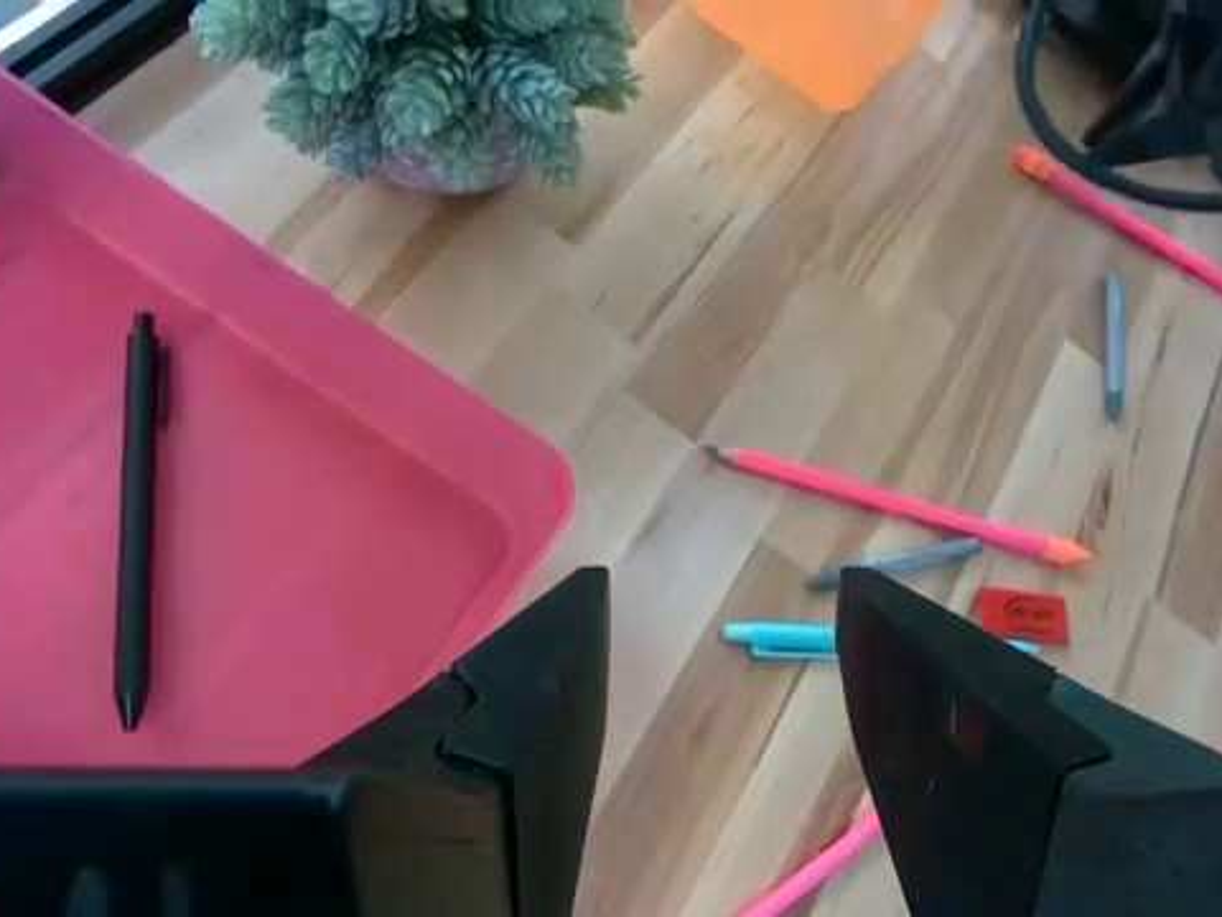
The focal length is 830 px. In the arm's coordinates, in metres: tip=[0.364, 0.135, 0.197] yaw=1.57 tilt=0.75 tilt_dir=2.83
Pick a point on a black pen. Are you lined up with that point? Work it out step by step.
Black pen: at (143, 355)
Where the gripper would land if lowered straight down: (537, 715)
Error right in the picture ≈ -0.149 m
Error up in the picture ≈ 0.122 m
Picture right, in the arm's axes = (cos(yaw), sin(yaw)) = (cos(1.57), sin(1.57)) = (0.001, 1.000)
Picture up, in the arm's axes = (-sin(yaw), cos(yaw)) = (-1.000, 0.001)
Move = error right × picture right + error up × picture up = -0.149 × (0.001, 1.000) + 0.122 × (-1.000, 0.001) = (-0.122, -0.149) m
Target = tip + move = (0.364, 0.135) + (-0.122, -0.149) = (0.242, -0.014) m
Distance to move = √((-0.122)² + (-0.149)²) = 0.193 m
Lined up (within 0.02 m)? 0.193 ≥ 0.02, so no
